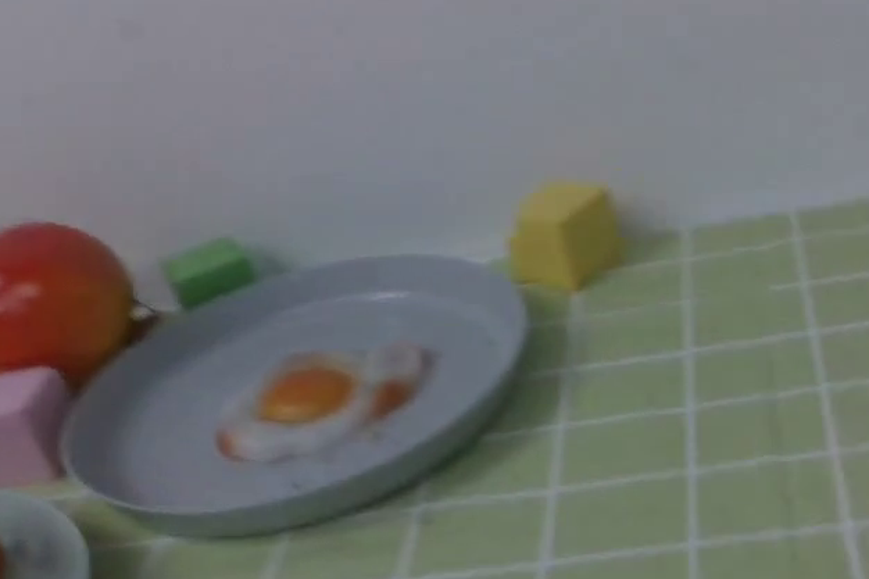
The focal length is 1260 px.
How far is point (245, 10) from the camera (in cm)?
54.3
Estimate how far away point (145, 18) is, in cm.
54.8
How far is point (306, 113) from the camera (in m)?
0.567
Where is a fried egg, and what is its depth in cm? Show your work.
Pixel: (326, 395)
Edge pixels: (217, 440), (425, 353)
Apparent size = √((425 - 217)² + (440 - 353)²) = 225 px
True size ≈ 9.0 cm
Distance = focal length · true size / apparent size = 1260 · 9.0 / 225 = 50.4 cm
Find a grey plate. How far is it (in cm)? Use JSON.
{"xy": [363, 304], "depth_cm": 57.1}
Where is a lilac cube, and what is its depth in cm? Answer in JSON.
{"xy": [6, 425], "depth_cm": 49.6}
